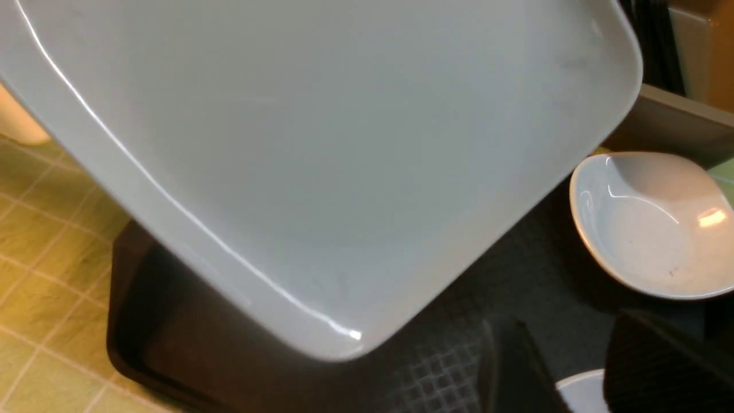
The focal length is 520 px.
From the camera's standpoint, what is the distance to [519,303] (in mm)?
376

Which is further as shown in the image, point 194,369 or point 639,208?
point 639,208

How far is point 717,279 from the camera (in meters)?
0.394

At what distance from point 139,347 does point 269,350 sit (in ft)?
0.277

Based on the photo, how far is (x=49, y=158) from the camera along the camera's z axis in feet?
1.374

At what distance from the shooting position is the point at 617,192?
420 mm

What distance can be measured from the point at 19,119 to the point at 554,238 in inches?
16.49

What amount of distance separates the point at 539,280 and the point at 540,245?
0.030m

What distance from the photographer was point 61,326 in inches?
13.73

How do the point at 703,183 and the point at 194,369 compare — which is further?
the point at 703,183

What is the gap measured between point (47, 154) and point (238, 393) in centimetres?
25.7

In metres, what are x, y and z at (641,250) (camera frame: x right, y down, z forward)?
(0.203, 0.026, 0.401)

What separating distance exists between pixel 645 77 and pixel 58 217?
0.523 m

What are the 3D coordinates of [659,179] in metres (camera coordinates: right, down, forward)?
(0.225, -0.029, 0.418)

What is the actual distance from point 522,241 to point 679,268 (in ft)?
0.392

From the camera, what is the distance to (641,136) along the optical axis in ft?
1.406

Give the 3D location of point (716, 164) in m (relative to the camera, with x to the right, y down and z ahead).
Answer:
(0.278, -0.042, 0.428)

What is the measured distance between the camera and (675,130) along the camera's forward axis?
0.402m

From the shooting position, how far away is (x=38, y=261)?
372 millimetres

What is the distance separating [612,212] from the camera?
41.6cm
